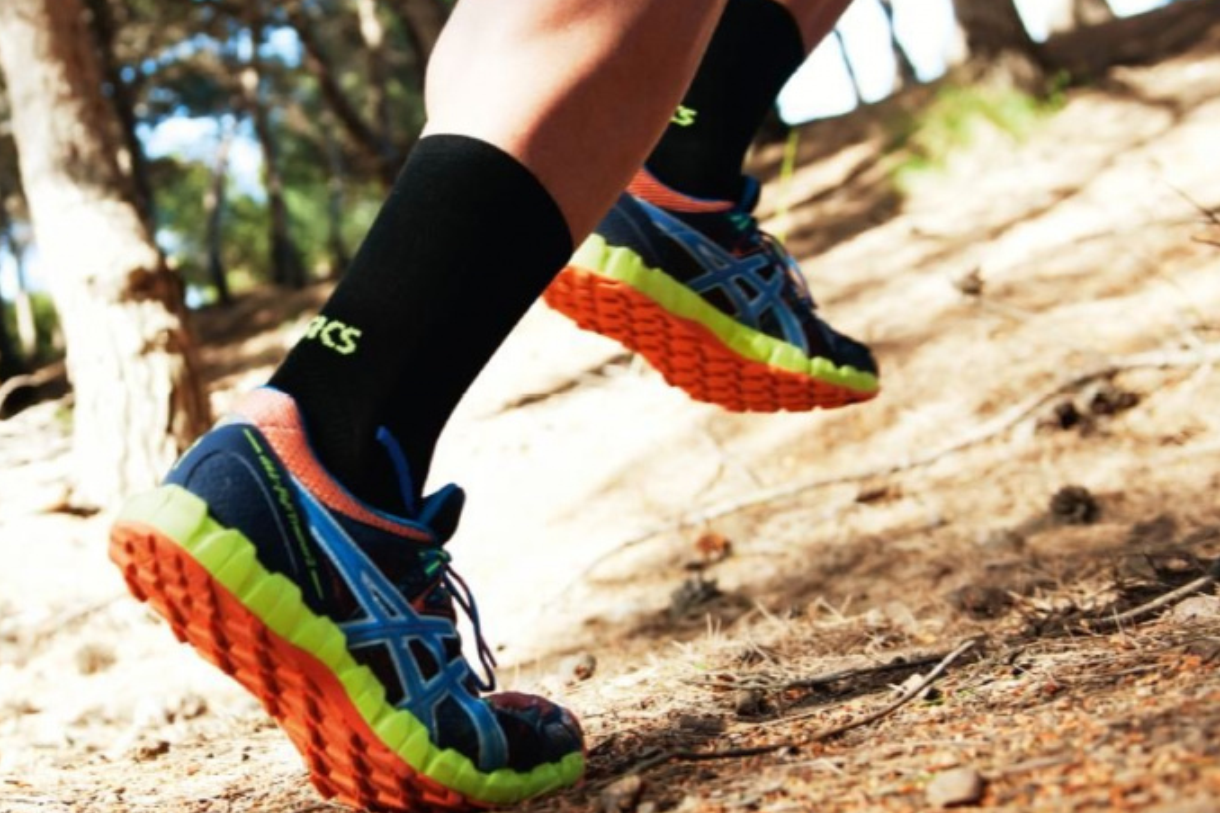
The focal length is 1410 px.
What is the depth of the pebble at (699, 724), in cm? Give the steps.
Endpoints: (674, 726), (725, 726)
Actual span ≈ 5.8 cm
Span in pixels = 725 − 674 = 51 px
Depth = focal length × actual span ÷ span in pixels = 1410 × 5.8 ÷ 51 = 160.4 cm
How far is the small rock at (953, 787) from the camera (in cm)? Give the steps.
Endpoints: (925, 790), (987, 784)
Actual span ≈ 4.4 cm
Span in pixels = √((987 − 925)² + (790 − 784)²) = 62 px
Depth = focal length × actual span ÷ span in pixels = 1410 × 4.4 ÷ 62 = 100.1 cm
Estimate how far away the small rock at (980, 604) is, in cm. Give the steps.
Endpoints: (952, 601), (1015, 602)
Actual span ≈ 10.4 cm
Span in pixels = √((1015 − 952)² + (602 − 601)²) = 63 px
Depth = focal length × actual span ÷ span in pixels = 1410 × 10.4 ÷ 63 = 232.8 cm
